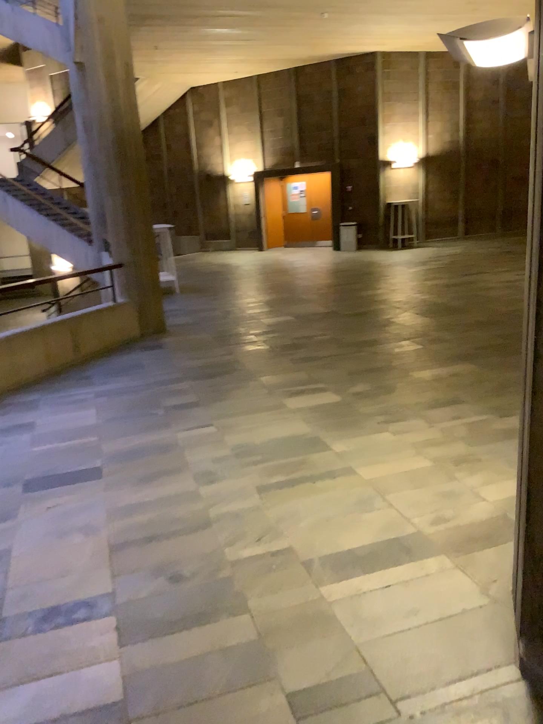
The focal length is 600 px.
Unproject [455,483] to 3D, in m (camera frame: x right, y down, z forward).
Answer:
(1.00, 0.70, 3.25)

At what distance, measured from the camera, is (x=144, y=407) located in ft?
15.8

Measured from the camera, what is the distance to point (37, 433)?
14.5 feet

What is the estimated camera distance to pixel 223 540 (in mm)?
2873

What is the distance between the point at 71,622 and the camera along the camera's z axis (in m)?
2.38

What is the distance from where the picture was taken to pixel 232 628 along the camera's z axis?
2.28 m

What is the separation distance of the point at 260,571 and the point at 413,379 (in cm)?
276

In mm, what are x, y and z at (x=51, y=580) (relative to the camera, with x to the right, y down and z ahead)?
(-968, 997, 2654)

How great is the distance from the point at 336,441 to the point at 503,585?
164cm

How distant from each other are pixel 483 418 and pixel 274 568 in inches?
84.1

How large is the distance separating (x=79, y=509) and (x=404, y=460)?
1.87 m

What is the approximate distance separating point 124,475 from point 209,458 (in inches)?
20.7

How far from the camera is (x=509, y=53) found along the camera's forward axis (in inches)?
111

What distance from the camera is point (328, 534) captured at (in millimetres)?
2861

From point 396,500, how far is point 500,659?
3.68ft

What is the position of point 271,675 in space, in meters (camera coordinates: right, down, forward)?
(0.00, 1.09, 2.04)

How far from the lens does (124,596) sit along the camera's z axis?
2.50 metres

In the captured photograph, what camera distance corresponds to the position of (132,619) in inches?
93.0
